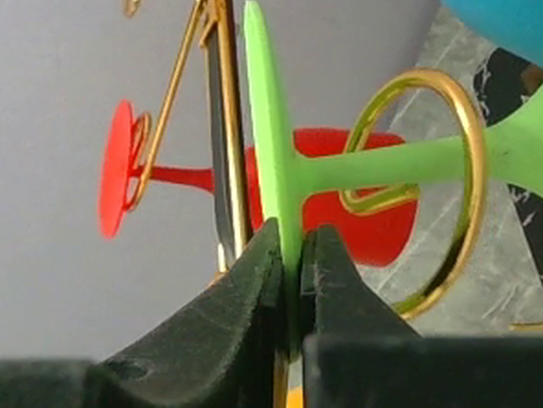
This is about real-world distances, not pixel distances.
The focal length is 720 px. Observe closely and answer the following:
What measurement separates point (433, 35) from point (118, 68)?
0.928 feet

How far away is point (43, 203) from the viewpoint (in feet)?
2.121

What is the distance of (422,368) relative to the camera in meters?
0.037

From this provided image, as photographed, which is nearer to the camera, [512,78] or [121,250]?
[512,78]

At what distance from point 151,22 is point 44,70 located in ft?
0.313

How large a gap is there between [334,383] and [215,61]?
281 millimetres

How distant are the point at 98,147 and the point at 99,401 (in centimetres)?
62.6

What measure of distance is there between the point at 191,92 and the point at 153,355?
58.3 cm

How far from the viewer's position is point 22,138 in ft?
2.033

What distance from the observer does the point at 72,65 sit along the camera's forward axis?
608 millimetres

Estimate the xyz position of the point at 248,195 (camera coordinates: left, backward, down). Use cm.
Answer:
(0.8, -26.5, -0.3)

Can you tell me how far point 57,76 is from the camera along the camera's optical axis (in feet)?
1.995

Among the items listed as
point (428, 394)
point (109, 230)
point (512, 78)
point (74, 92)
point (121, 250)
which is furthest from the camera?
point (121, 250)

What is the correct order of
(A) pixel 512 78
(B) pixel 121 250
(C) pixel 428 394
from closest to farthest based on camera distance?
(C) pixel 428 394
(A) pixel 512 78
(B) pixel 121 250

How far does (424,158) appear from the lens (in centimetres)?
15.4

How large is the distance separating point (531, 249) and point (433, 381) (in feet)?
1.511

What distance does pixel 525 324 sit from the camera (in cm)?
48.1

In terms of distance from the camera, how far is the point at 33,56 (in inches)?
23.45

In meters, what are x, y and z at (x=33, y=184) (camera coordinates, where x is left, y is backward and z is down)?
(0.203, -0.638, -0.018)

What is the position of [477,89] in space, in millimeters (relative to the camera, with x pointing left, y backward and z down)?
(-161, -549, -90)

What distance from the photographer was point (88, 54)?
1.999 feet
